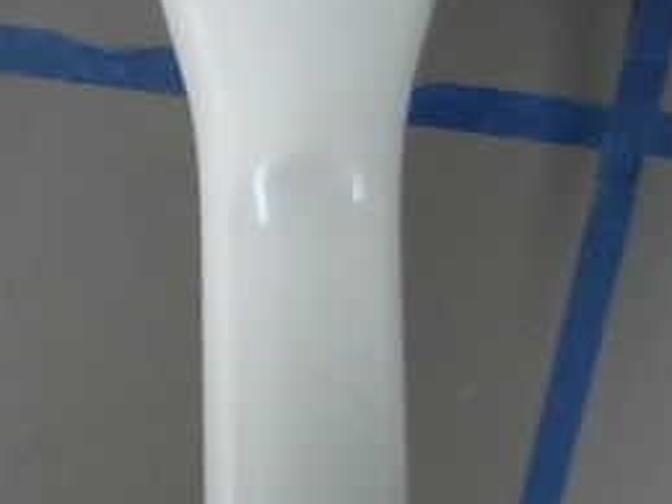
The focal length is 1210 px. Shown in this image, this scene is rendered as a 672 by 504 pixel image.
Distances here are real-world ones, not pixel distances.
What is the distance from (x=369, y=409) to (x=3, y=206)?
0.444ft

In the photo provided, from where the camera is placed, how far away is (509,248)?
0.270m

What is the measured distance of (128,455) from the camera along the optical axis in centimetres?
27.3

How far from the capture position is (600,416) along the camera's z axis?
286mm

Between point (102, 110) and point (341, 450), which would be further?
point (102, 110)

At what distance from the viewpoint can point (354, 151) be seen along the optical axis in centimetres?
14.1

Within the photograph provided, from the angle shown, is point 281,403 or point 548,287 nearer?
point 281,403

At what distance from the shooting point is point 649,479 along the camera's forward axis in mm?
293

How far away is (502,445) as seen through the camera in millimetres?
285

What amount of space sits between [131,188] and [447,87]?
7.0 centimetres

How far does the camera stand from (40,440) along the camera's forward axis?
0.269 meters

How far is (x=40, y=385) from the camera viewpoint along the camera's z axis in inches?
10.43

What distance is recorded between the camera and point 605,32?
25.7 cm

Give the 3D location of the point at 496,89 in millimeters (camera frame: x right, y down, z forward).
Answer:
(33, -34, 258)

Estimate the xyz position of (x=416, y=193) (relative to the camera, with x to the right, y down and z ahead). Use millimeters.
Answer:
(17, -13, 263)

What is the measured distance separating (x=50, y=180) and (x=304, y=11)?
12.8cm

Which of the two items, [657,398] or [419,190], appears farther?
[657,398]

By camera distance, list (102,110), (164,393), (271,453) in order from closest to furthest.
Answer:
1. (271,453)
2. (102,110)
3. (164,393)

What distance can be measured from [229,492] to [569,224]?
148 mm

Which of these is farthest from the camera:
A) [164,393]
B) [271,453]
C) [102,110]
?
[164,393]

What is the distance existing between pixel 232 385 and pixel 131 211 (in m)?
0.122

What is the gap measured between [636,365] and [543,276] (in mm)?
32

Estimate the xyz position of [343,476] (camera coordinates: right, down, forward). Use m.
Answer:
(0.001, 0.026, 0.141)
